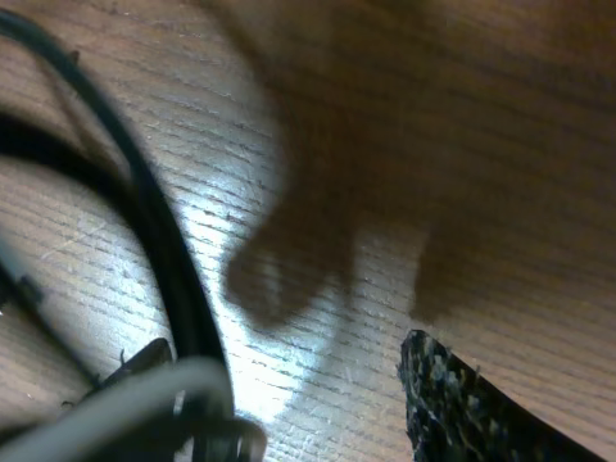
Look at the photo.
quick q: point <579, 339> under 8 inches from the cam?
yes

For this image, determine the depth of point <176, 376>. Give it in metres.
The camera is 0.089 metres from point <176, 376>.

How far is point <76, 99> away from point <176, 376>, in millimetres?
It comes to 72 millimetres.

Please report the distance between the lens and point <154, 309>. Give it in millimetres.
117 millimetres.

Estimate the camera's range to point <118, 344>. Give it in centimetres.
12.1 centimetres or so.

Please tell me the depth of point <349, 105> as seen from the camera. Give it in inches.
Approximately 3.7 inches.

